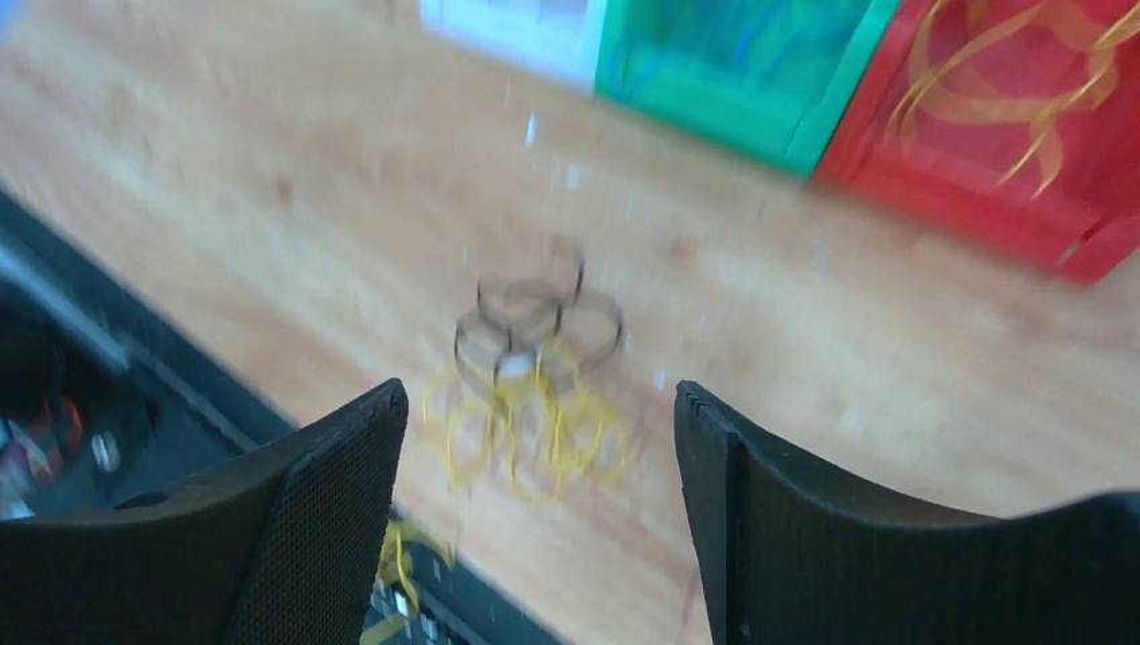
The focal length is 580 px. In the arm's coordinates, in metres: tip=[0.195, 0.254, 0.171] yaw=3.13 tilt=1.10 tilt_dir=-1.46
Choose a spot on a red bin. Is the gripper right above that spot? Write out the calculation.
Red bin: pixel (987, 137)
Where the gripper would land: (626, 422)
Offset right in the picture ≈ 0.182 m
Offset up in the picture ≈ 0.136 m
Picture right, in the arm's axes = (cos(yaw), sin(yaw)) = (cos(3.13), sin(3.13)) = (-1.000, 0.012)
Picture up, in the arm's axes = (-sin(yaw), cos(yaw)) = (-0.012, -1.000)
Move = offset right × picture right + offset up × picture up = 0.182 × (-1.000, 0.012) + 0.136 × (-0.012, -1.000) = (-0.184, -0.134) m
Target = tip + move = (0.195, 0.254) + (-0.184, -0.134) = (0.011, 0.120) m
Distance to move = √((-0.184)² + (-0.134)²) = 0.228 m
Lined up (within 0.02 m)? 0.228 ≥ 0.02, so no
